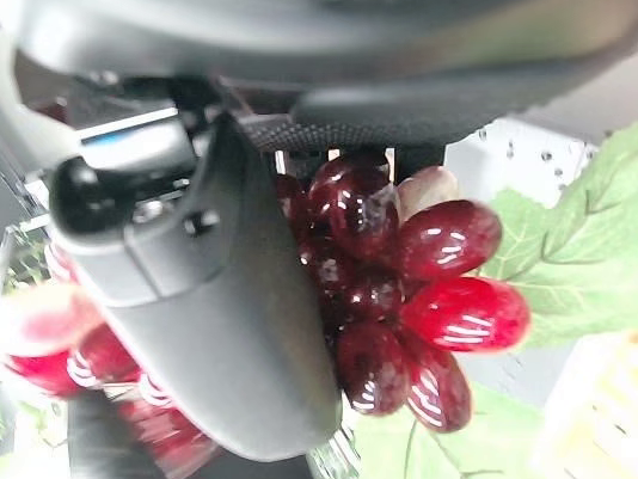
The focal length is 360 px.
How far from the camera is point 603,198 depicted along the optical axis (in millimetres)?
168

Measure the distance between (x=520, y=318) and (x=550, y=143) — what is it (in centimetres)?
38.7

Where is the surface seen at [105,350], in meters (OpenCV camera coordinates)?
(-0.068, 0.035, 0.114)

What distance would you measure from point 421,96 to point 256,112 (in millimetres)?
27

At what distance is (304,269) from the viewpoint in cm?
7.8

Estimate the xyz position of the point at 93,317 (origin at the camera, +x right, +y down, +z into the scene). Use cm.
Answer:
(-7.6, 2.6, 12.0)

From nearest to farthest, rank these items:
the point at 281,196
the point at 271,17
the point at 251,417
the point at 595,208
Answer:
the point at 271,17 → the point at 251,417 → the point at 281,196 → the point at 595,208

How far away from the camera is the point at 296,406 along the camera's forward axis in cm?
7.3

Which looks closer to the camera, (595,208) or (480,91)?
(480,91)

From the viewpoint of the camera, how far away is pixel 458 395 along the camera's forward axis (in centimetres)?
9.3

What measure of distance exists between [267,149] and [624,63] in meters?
0.55

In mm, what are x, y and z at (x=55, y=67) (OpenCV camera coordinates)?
(-34, -22, 47)

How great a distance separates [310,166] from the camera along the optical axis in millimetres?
118

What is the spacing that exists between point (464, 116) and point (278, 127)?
3.3 centimetres

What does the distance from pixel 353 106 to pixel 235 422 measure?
0.201 feet

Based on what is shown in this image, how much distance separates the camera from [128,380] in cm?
11.6

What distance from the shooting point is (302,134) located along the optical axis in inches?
3.01

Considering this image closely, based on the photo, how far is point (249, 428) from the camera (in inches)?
2.79

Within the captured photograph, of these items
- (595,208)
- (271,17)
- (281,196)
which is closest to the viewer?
(271,17)

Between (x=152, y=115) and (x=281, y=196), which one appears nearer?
(x=152, y=115)

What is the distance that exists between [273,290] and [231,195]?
0.02m

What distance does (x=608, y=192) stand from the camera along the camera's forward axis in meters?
0.17

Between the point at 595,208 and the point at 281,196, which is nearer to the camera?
the point at 281,196
